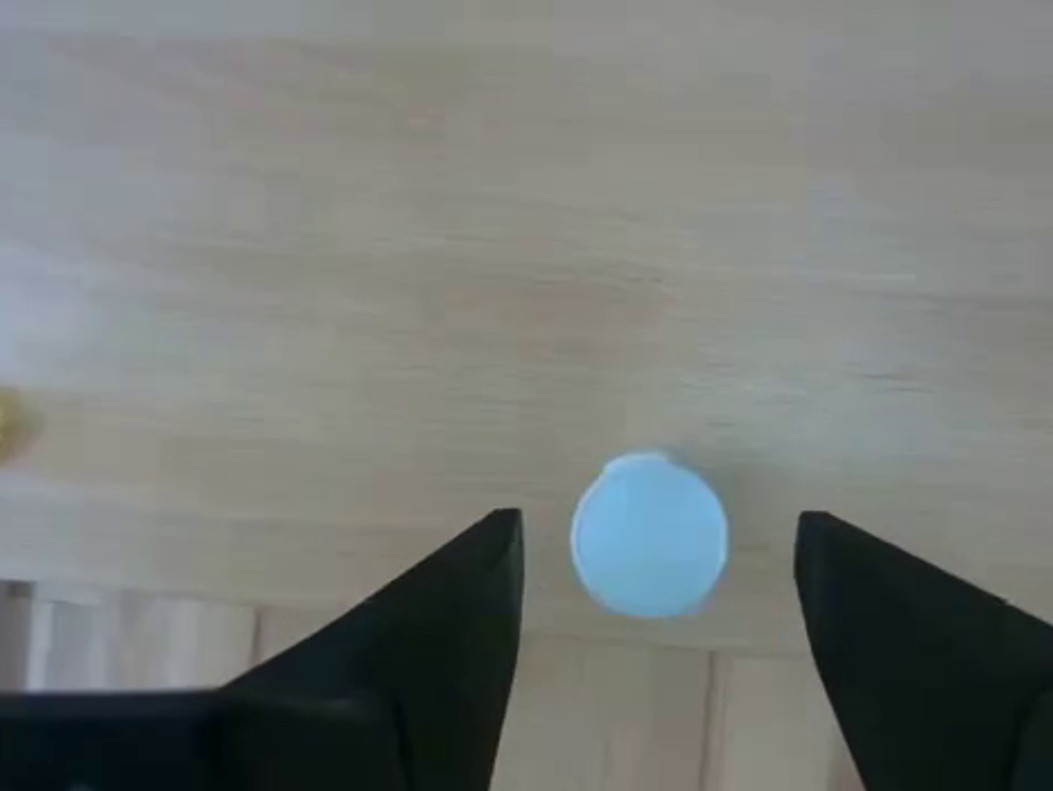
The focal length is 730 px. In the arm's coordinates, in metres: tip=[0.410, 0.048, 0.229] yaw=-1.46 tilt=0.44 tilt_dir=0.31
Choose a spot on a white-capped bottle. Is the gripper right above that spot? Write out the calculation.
White-capped bottle: pixel (651, 536)
Going straight down, the gripper lands at: (664, 535)
Gap right in the picture ≈ -0.002 m
Gap up in the picture ≈ -0.001 m
Picture right, in the arm's axes = (cos(yaw), sin(yaw)) = (cos(-1.46), sin(-1.46)) = (0.111, -0.994)
Picture up, in the arm's axes = (-sin(yaw), cos(yaw)) = (0.994, 0.111)
Move = gap right × picture right + gap up × picture up = -0.002 × (0.111, -0.994) + (-0.001) × (0.994, 0.111) = (-0.001, 0.002) m
Target = tip + move = (0.410, 0.048) + (-0.001, 0.002) = (0.409, 0.050) m
Length of the move = √((-0.001)² + 0.002²) = 0.002 m
Lined up (within 0.02 m)? 0.002 < 0.02, so yes
